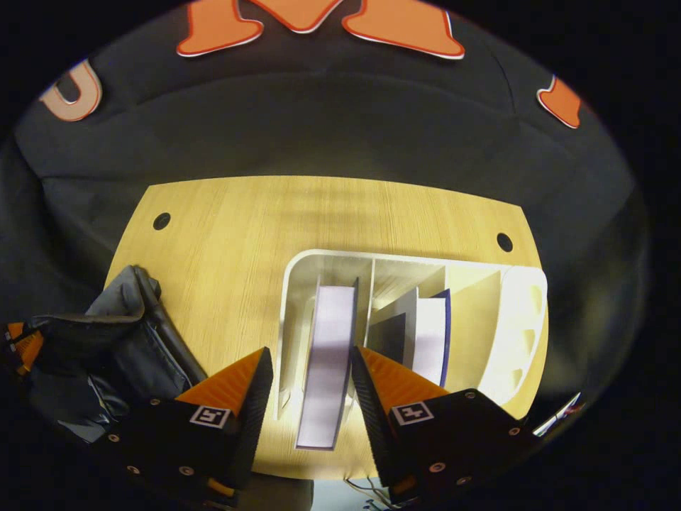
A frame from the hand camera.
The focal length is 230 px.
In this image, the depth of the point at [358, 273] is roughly 26.3 cm.
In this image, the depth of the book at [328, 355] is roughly 15.0 cm.
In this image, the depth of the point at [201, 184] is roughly 49.6 cm.
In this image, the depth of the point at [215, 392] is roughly 7.6 cm.
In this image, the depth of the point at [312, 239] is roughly 44.3 cm.
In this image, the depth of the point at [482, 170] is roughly 40.6 cm.
